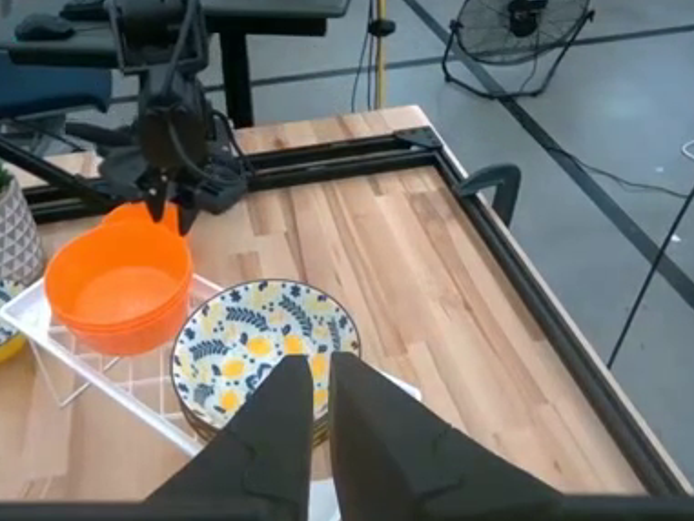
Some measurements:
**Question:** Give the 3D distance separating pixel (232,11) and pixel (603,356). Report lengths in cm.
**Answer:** Around 139.6 cm

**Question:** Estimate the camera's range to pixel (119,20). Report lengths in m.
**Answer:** Around 0.506 m

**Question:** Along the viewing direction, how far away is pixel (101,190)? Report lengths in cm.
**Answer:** Around 81.8 cm

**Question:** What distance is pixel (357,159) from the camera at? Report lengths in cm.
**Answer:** Around 92.4 cm

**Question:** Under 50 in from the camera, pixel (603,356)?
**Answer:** No

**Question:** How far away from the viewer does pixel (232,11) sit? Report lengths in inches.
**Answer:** Around 41.2 in

